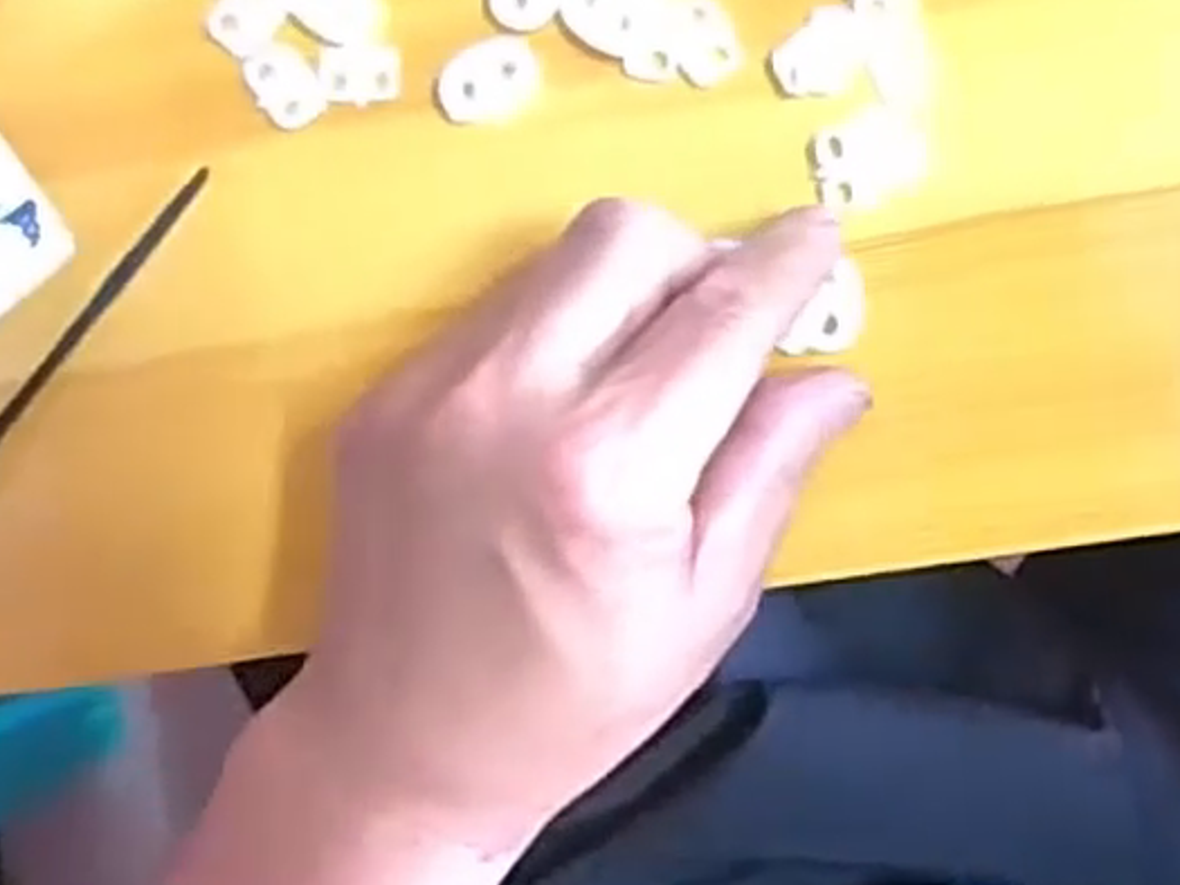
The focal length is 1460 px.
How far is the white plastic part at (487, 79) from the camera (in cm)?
33.3
